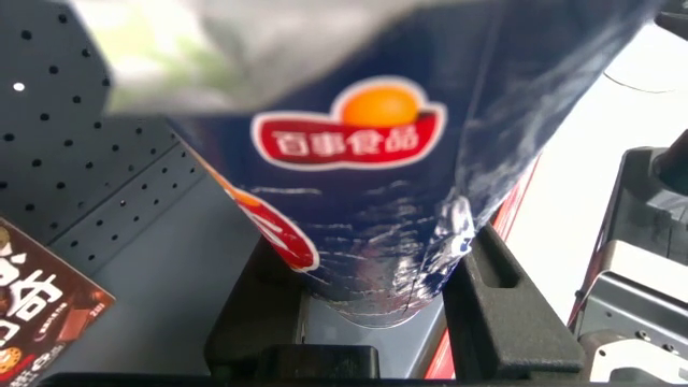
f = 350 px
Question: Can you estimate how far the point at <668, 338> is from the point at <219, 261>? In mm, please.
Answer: 487 millimeters.

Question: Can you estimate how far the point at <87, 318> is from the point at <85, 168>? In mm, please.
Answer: 124 millimeters.

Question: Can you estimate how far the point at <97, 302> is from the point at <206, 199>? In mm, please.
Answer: 134 millimeters.

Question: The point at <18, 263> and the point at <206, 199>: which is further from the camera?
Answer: The point at <206, 199>.

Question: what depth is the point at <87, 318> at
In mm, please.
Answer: 291 millimeters.

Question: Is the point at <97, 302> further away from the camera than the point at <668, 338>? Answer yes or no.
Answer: No.

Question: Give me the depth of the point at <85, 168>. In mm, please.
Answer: 289 millimeters.

